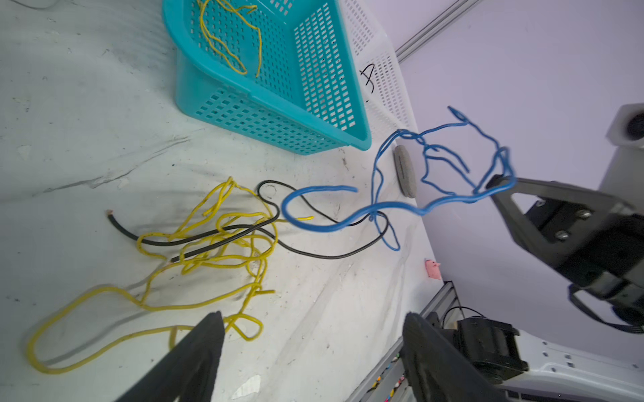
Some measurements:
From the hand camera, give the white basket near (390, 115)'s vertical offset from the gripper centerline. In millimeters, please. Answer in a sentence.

Go 26 mm up.

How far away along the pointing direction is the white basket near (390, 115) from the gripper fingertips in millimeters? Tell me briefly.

393 mm or so.

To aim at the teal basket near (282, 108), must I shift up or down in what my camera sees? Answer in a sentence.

Shift up, then it points at the teal basket near (282, 108).

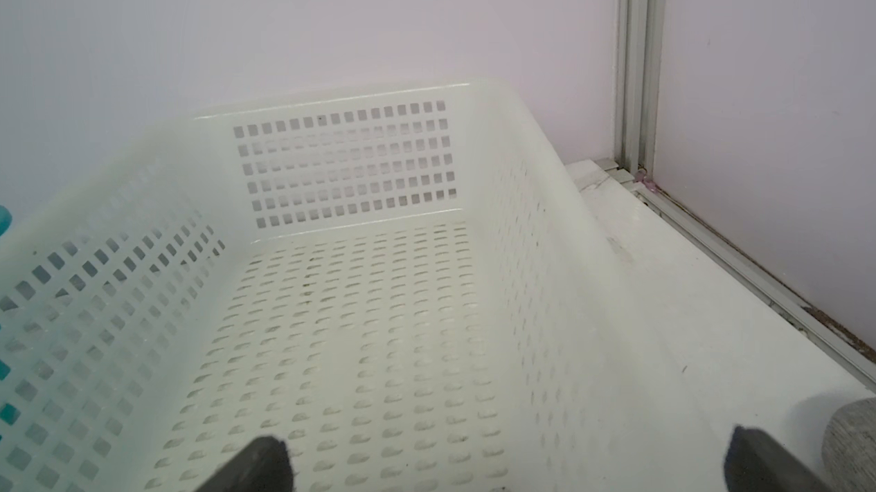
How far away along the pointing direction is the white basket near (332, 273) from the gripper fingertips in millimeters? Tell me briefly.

217 mm or so.

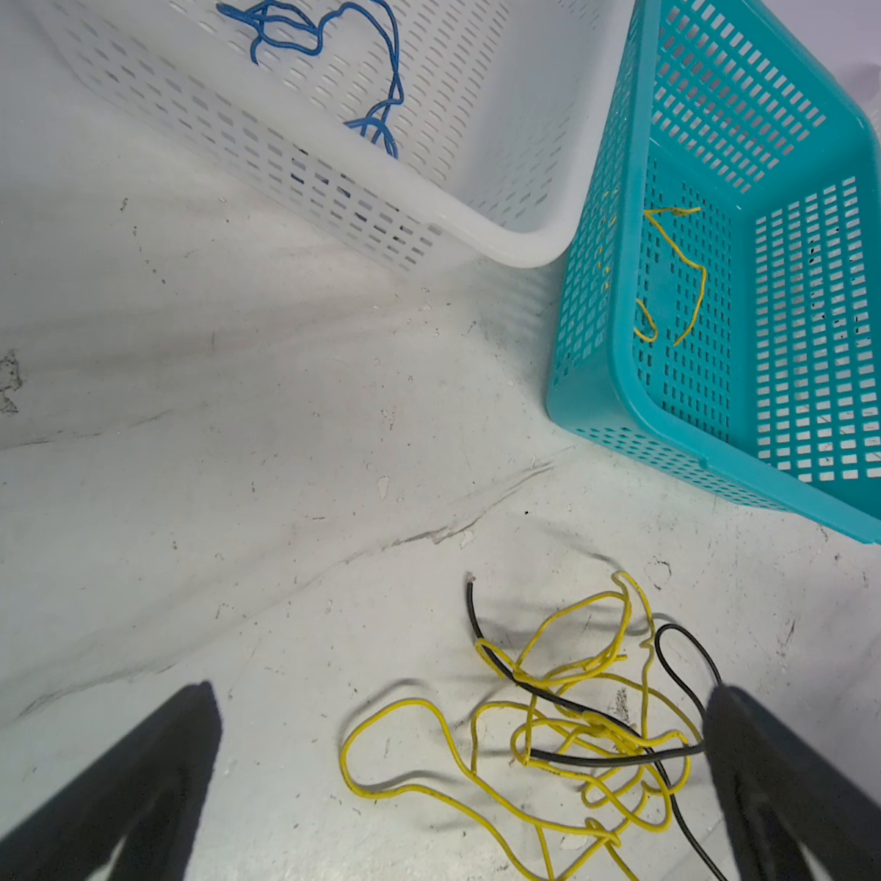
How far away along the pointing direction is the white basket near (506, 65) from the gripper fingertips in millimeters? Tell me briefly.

372 mm or so.

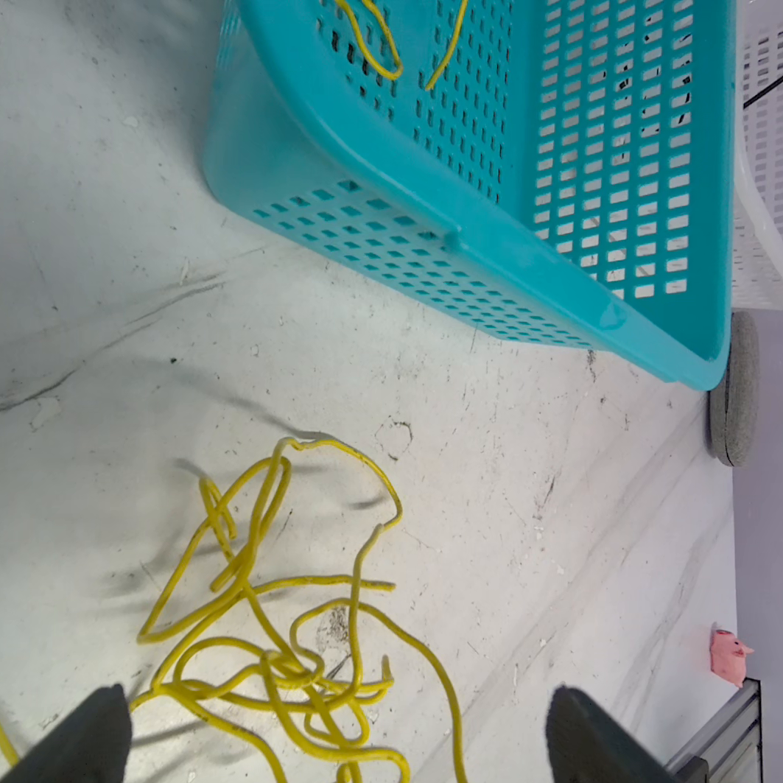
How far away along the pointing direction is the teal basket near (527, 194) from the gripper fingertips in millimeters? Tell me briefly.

271 mm or so.

